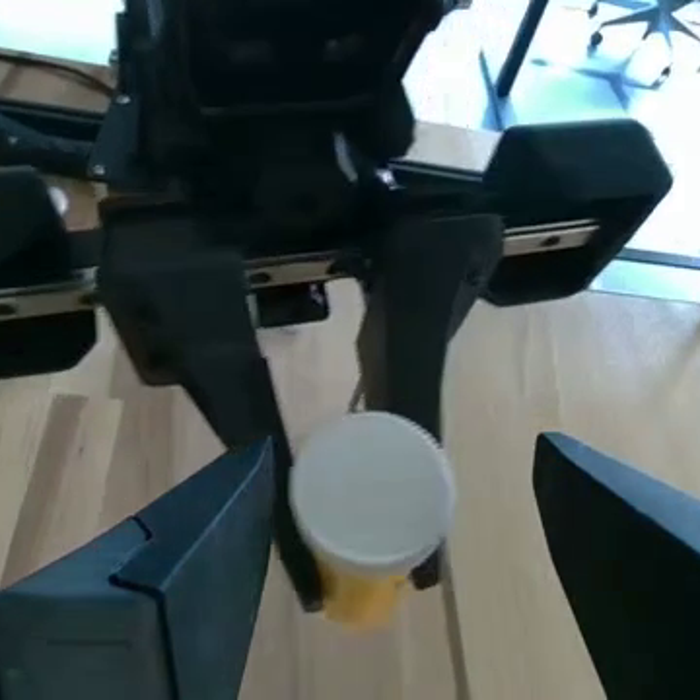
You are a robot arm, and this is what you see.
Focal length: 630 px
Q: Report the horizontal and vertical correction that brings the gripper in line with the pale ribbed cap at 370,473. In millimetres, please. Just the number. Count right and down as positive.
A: -8, +0
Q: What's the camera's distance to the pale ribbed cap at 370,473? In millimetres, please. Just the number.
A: 105
